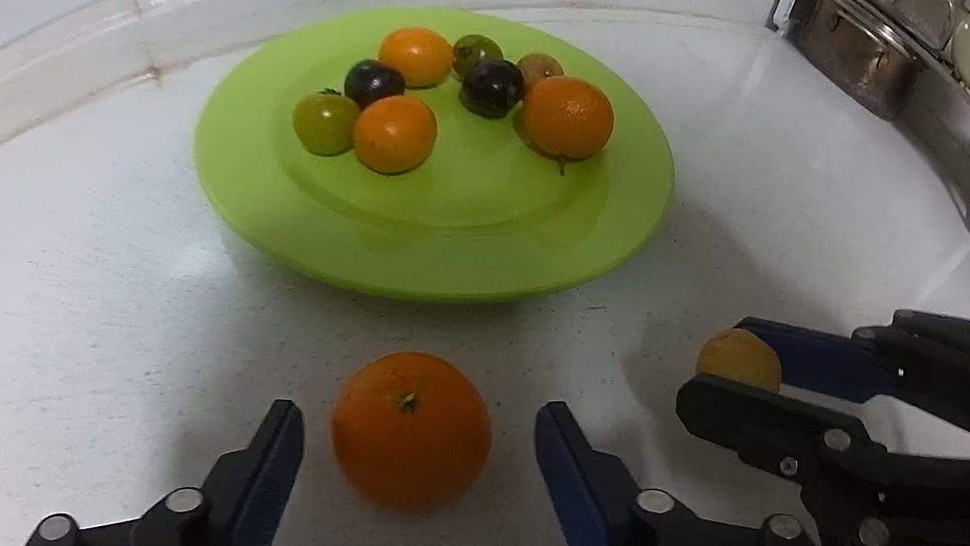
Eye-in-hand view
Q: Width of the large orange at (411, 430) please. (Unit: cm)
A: about 4 centimeters
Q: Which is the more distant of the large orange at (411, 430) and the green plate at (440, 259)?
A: the green plate
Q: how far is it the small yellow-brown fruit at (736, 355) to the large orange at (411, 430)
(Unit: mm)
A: about 87 millimeters
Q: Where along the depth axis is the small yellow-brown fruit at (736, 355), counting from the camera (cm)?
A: about 10 centimeters
